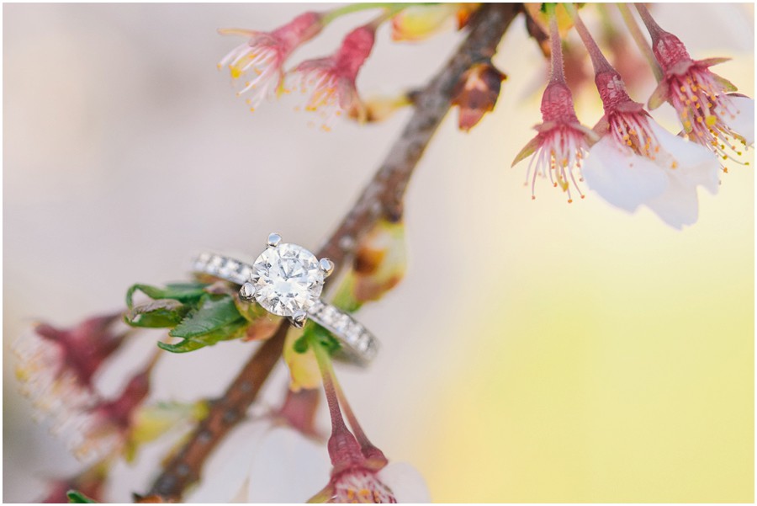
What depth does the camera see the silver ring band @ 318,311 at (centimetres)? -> 10.5
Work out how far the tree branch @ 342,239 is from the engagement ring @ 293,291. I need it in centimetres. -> 1.2
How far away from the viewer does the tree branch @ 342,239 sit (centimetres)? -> 11.3
